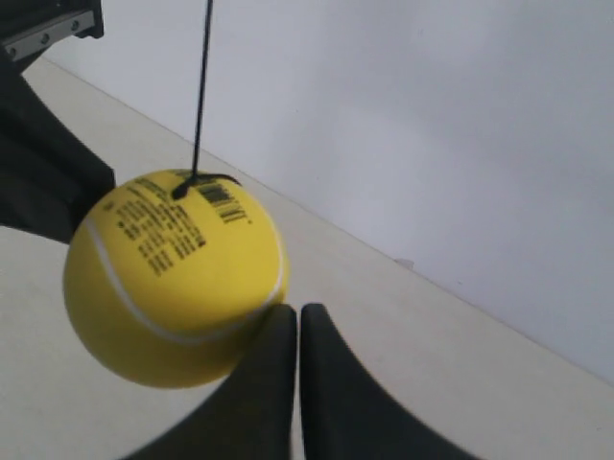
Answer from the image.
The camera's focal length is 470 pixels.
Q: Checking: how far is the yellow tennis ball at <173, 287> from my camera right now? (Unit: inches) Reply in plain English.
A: The distance between the lens and the yellow tennis ball at <173, 287> is 3.9 in.
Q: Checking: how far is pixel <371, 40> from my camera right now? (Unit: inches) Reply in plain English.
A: The distance between the lens and pixel <371, 40> is 17.9 in.
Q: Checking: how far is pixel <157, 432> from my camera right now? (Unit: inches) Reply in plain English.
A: The distance between the lens and pixel <157, 432> is 12.2 in.
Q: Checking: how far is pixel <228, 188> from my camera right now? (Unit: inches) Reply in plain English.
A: The distance between the lens and pixel <228, 188> is 4.7 in.
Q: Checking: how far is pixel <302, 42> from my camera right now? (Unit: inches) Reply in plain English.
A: The distance between the lens and pixel <302, 42> is 19.8 in.
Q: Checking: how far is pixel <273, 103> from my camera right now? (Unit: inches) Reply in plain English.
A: The distance between the lens and pixel <273, 103> is 21.9 in.
